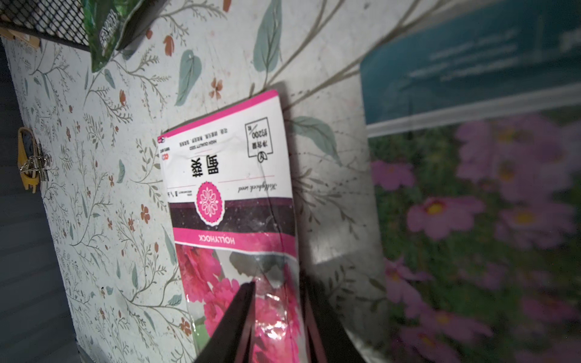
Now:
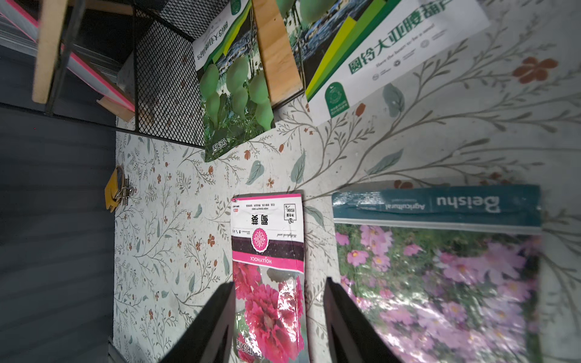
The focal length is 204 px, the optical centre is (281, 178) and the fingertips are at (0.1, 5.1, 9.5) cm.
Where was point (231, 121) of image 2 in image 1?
out of view
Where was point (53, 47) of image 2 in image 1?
out of view
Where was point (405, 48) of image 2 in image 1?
out of view
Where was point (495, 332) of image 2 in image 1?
out of view
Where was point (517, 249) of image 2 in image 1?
out of view
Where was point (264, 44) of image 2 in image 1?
out of view
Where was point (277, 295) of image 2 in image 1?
[253, 296]
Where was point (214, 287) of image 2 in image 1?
[161, 281]
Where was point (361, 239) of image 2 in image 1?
[458, 165]
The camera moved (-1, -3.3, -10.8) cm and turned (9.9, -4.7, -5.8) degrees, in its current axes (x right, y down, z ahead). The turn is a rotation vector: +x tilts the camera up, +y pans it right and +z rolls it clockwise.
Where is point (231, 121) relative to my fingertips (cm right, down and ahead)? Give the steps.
In image 1: out of view, so can't triangulate
Depth by eye ~ 24.1 cm
Right of the camera ~ -5.9 cm
Down from the camera ~ -6.2 cm
From the fingertips = (right, down, depth) - fingertips = (-5.9, -6.2, 24.1) - (0.1, 5.1, 9.5) = (-6.0, -11.3, 14.6) cm
Would closing now pinch that exact spot? no
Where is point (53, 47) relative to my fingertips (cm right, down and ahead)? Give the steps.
In image 1: out of view, so can't triangulate
Depth by eye ~ 12.7 cm
Right of the camera ~ -14.3 cm
Down from the camera ~ -7.6 cm
From the fingertips = (right, down, depth) - fingertips = (-14.3, -7.6, 12.7) - (0.1, 5.1, 9.5) = (-14.4, -12.7, 3.2) cm
Would closing now pinch that exact spot? no
